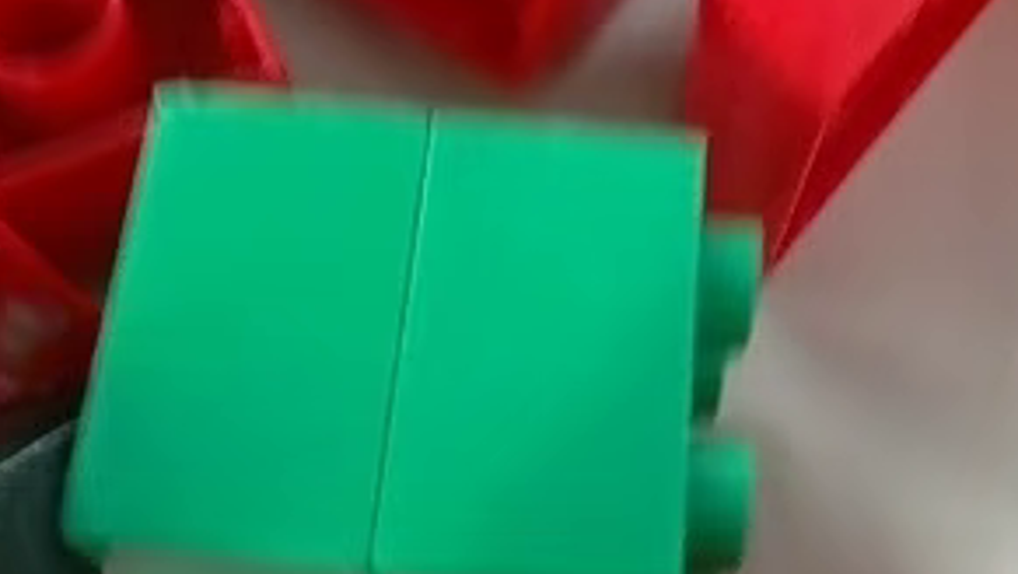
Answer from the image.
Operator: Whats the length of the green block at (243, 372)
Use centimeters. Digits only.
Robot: 3.1
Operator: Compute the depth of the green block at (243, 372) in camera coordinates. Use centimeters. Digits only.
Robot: 8.8
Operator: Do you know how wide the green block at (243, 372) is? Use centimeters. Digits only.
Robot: 1.9
